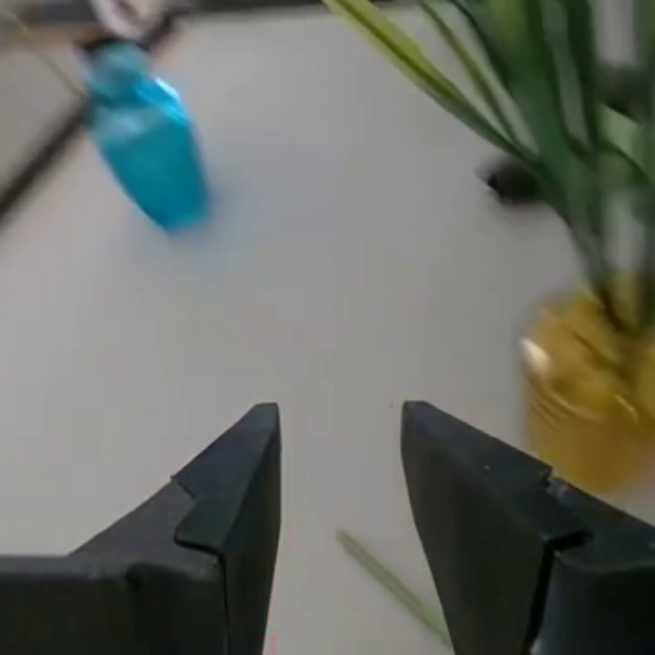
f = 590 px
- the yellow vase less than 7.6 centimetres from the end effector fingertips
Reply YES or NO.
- NO
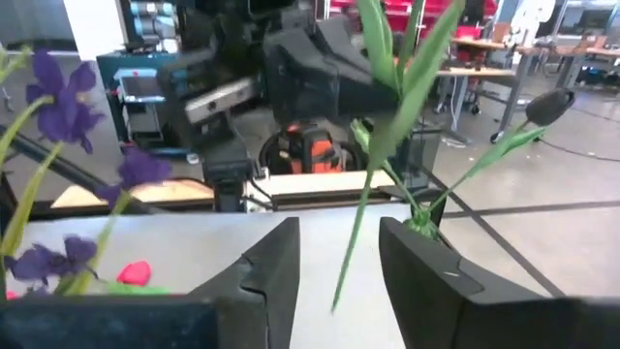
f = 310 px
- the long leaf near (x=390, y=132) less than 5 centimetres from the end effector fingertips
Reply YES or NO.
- NO
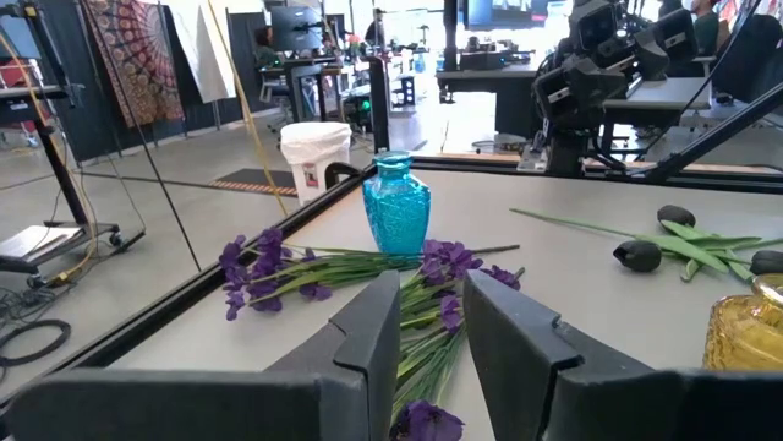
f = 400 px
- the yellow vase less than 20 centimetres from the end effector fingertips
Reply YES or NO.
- NO
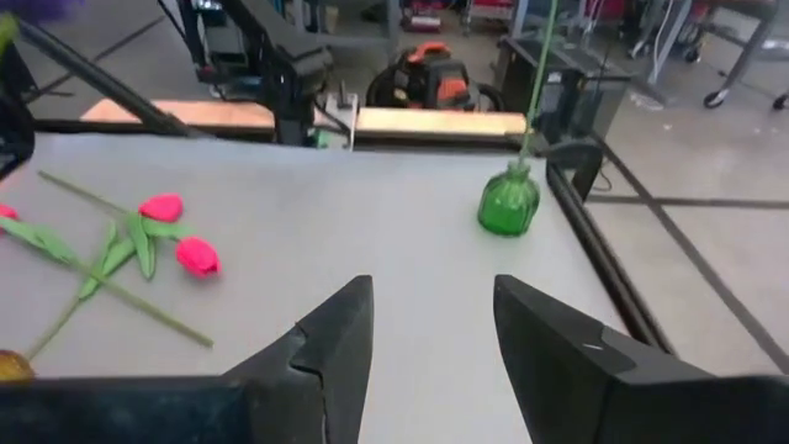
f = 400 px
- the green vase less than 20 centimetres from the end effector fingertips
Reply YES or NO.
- NO
